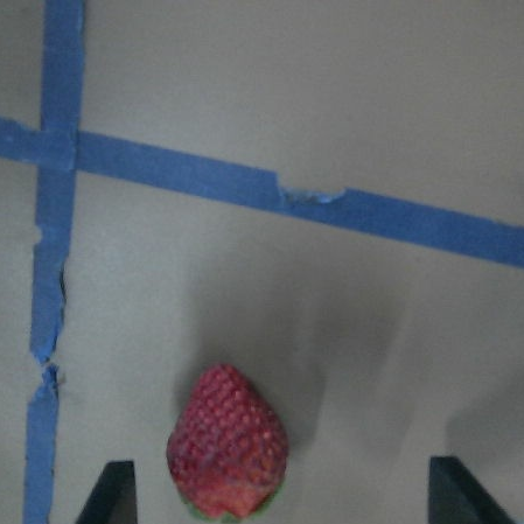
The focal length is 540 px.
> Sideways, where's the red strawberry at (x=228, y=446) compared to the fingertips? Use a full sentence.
The lateral shift required before the jaws line up with the red strawberry at (x=228, y=446) is 1.4 cm to the left.
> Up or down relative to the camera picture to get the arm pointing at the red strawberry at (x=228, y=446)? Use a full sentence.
In my own camera frame, to point at the red strawberry at (x=228, y=446) I have to go up.
